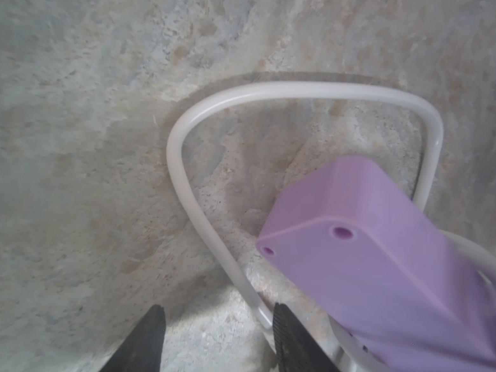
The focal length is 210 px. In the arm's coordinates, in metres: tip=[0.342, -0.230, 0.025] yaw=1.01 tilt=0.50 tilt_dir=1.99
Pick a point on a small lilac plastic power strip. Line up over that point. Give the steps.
Small lilac plastic power strip: pixel (347, 237)
Going straight down, the gripper lands at: (214, 296)
Gap right in the image ≈ 0.028 m
Gap up in the image ≈ 0.039 m
Image right, in the arm's axes = (cos(yaw), sin(yaw)) = (cos(1.01), sin(1.01)) = (0.532, 0.847)
Image up, in the arm's axes = (-sin(yaw), cos(yaw)) = (-0.847, 0.532)
Move = gap right · image right + gap up · image up = 0.028 · (0.532, 0.847) + 0.039 · (-0.847, 0.532) = (-0.018, 0.044) m
Target = tip + move = (0.342, -0.230) + (-0.018, 0.044) = (0.324, -0.186) m
Length of the move = √((-0.018)² + 0.044²) = 0.048 m
Lined up before moving (within 0.02 m)? 0.048 ≥ 0.02, so no
